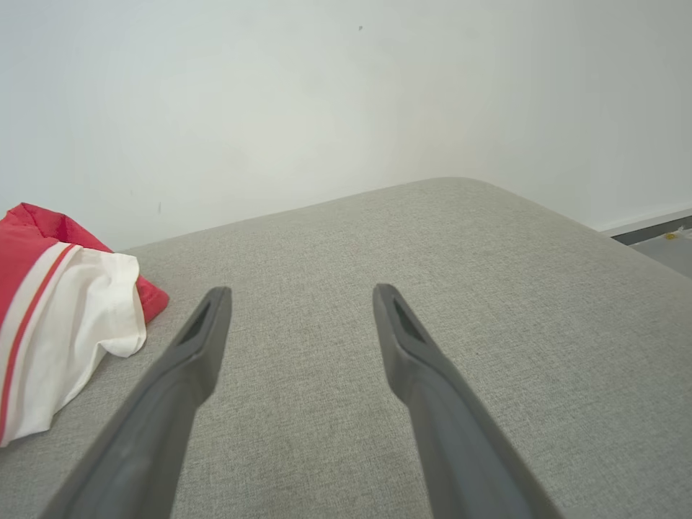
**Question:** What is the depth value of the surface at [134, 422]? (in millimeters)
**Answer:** 60 mm.

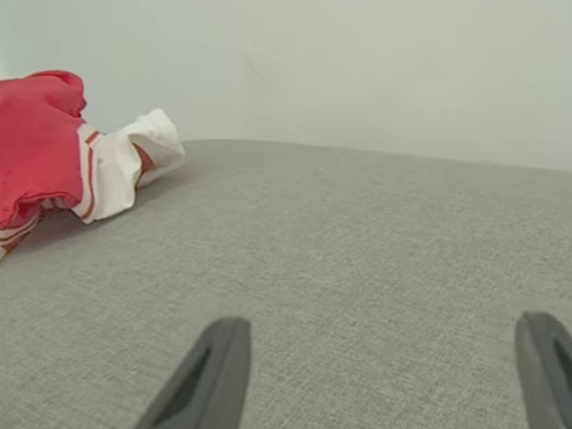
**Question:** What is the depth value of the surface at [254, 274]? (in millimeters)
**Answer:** 348 mm.

